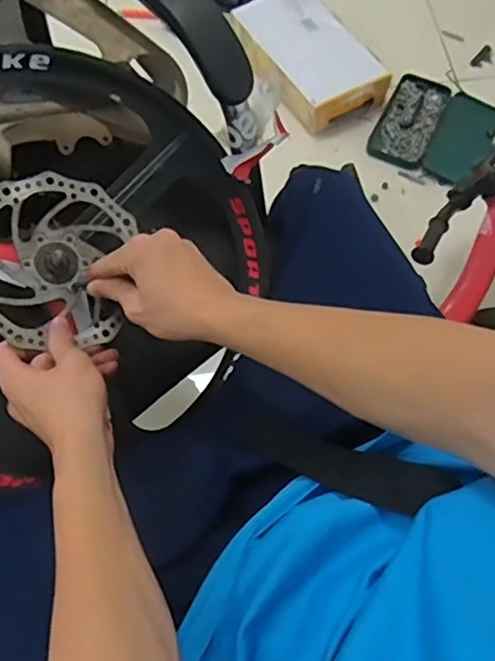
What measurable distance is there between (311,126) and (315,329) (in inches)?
41.17

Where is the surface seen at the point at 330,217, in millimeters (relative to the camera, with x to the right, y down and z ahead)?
(90, -122, 664)

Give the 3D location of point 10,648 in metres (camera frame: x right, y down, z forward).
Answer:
(-0.180, 0.241, 0.449)

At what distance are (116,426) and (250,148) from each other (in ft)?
1.003

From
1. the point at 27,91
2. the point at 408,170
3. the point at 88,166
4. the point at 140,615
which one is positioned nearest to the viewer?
the point at 140,615

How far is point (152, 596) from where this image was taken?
35.8cm

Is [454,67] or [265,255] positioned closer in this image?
[265,255]

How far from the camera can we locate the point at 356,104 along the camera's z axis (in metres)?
1.348

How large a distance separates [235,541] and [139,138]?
42.7 centimetres

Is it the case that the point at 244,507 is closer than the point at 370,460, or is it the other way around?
the point at 370,460

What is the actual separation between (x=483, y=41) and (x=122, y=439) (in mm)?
1397

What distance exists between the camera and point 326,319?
1.296 feet

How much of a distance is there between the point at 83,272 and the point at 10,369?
102 millimetres

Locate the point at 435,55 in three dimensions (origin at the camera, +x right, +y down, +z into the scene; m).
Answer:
(0.442, -0.644, 1.455)

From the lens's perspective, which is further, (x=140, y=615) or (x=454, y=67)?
(x=454, y=67)

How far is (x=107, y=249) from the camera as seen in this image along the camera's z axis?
0.547 meters

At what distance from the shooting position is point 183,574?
45.5cm

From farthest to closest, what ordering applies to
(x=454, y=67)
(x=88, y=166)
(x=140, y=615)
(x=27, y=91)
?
(x=454, y=67) → (x=88, y=166) → (x=27, y=91) → (x=140, y=615)

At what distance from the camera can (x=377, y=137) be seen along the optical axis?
1352 mm

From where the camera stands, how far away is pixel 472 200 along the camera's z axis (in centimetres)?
105.5

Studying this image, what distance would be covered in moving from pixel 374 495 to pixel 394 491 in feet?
0.048

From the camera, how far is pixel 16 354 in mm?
503

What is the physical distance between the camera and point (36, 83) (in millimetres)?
593
